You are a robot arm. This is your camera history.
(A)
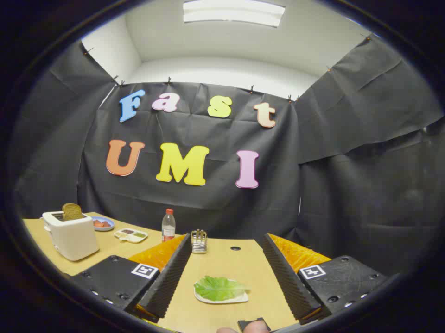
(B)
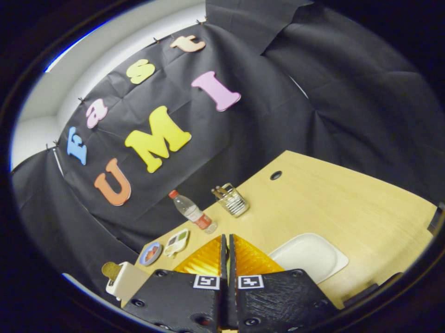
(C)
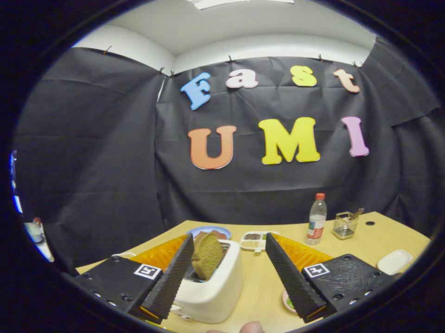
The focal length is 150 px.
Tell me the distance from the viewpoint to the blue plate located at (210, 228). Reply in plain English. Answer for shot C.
I'd estimate 26.3 inches.
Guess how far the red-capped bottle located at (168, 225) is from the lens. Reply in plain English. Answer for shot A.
Roughly 23.1 inches.
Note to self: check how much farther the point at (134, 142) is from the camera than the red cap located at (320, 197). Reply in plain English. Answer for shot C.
16.1 inches farther.
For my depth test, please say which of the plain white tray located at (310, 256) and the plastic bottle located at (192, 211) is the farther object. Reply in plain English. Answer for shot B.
The farther one is the plastic bottle.
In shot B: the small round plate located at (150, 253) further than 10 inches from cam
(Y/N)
Y
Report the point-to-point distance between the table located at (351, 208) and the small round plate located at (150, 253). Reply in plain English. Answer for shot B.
Approximately 35.3 inches.
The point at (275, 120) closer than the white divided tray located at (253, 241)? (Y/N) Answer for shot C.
N
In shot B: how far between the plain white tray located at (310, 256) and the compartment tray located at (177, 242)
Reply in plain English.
roughly 22.9 inches
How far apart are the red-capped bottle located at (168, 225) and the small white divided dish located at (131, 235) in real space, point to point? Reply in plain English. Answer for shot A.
roughly 10.7 inches
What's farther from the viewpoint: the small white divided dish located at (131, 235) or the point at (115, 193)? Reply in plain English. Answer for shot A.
Probably the point at (115, 193).
